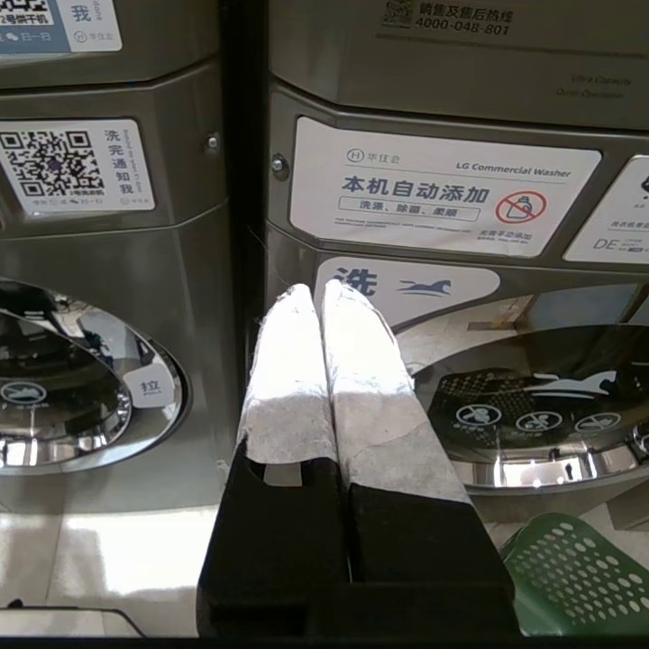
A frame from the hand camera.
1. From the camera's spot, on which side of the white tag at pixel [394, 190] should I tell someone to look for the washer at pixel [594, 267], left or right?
Right
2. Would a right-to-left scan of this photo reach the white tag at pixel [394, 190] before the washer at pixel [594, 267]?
No
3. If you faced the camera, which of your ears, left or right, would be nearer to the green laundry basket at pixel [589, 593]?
Left
